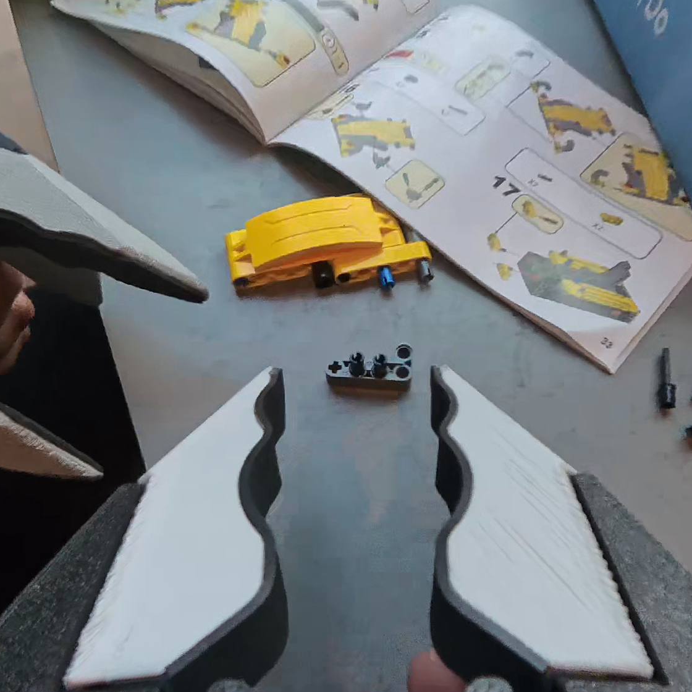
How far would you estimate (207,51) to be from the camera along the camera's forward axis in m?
0.24

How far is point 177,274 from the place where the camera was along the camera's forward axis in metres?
0.16

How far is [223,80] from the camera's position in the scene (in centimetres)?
25.1

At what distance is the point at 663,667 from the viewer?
0.183ft

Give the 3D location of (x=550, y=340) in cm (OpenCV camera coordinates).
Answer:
(7.8, 0.0, 18.9)

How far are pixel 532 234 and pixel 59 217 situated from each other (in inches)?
6.68

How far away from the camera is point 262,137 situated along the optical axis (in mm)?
248

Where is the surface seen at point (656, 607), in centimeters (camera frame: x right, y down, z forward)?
(4.4, 3.7, 6.4)

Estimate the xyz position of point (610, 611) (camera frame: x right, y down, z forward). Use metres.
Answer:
(0.037, 0.037, 0.063)

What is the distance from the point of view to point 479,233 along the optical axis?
0.21 m

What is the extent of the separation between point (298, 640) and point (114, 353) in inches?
4.97

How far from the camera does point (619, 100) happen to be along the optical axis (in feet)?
0.82

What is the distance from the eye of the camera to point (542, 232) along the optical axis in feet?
0.70

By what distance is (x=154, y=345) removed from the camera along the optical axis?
0.647 feet
